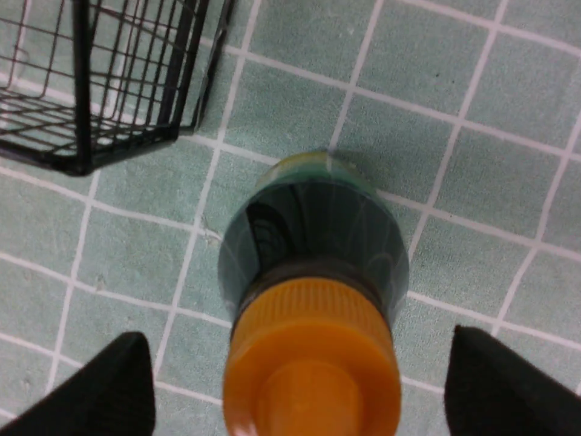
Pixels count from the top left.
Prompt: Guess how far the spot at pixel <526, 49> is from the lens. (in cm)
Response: 23.4 centimetres

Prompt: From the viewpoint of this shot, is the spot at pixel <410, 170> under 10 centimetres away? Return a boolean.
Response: false

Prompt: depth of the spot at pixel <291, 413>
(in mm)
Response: 83 millimetres

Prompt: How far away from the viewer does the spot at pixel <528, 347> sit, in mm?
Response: 259 millimetres

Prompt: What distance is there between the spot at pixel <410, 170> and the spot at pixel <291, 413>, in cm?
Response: 17.7 centimetres

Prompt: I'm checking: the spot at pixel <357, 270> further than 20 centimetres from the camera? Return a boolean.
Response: false

